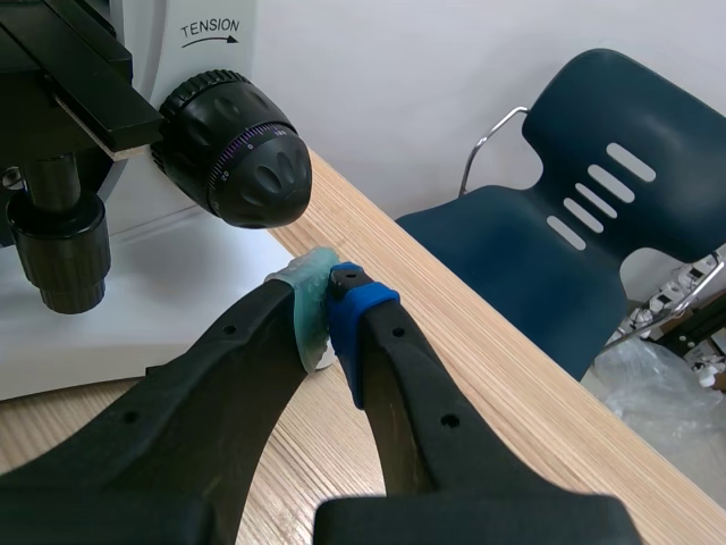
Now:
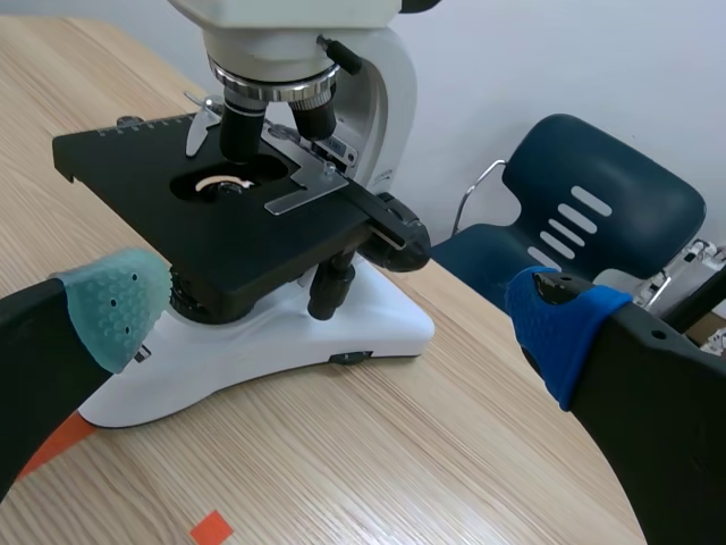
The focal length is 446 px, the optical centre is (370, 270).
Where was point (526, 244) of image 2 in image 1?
[546, 213]
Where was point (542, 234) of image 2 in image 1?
[566, 201]
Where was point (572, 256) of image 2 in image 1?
[600, 229]
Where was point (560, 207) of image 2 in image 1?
[591, 168]
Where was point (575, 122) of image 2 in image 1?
[620, 60]
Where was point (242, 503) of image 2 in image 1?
out of view
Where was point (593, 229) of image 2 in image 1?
[630, 198]
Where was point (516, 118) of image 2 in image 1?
[546, 56]
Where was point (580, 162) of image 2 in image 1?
[620, 112]
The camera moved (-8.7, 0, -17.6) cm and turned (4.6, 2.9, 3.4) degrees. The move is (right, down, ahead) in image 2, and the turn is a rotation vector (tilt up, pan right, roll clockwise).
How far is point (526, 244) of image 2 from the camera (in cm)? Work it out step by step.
Match in image 1: (546, 213)
Lens distortion: small
With the camera's turn undone = (546, 213) rotated by (-4.6, -2.9, -3.4) degrees = (517, 240)
Disparity in x = 517 - 526 = -9 px, too small to triangulate
Depth ≈ 127.2 cm
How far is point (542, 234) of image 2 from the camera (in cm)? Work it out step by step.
Match in image 1: (566, 201)
Lens distortion: small
With the camera's turn undone = (566, 201) rotated by (-4.6, -2.9, -3.4) degrees = (535, 228)
Disparity in x = 535 - 542 = -7 px, too small to triangulate
Depth ≈ 123.8 cm
